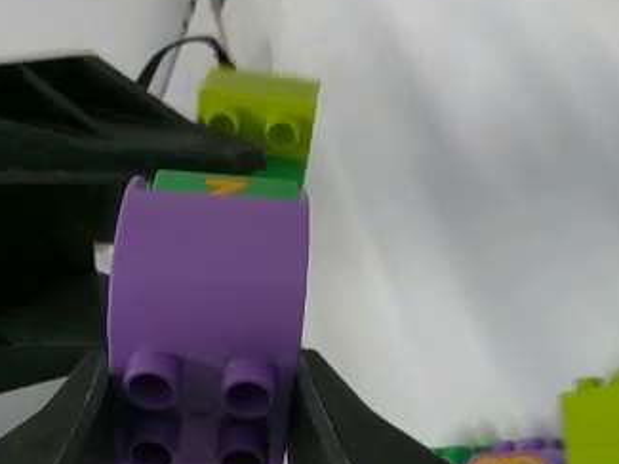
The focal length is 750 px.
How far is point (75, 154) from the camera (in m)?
0.18
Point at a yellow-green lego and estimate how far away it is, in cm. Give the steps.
Position in the image: (258, 107)
Endpoints: (199, 105), (312, 120)
Size in pixels = √((312 - 199)² + (120 - 105)²) = 114 px
Physical size ≈ 3.0 cm
Depth = focal length × physical size / size in pixels = 750 × 3.0 / 114 = 19.7 cm
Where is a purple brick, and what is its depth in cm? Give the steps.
Position in the image: (208, 293)
Endpoints: (109, 325), (299, 345)
Size in pixels = √((299 - 109)² + (345 - 325)²) = 191 px
Physical size ≈ 3.1 cm
Depth = focal length × physical size / size in pixels = 750 × 3.1 / 191 = 12.2 cm
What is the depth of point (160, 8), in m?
0.90
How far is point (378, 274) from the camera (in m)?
0.45
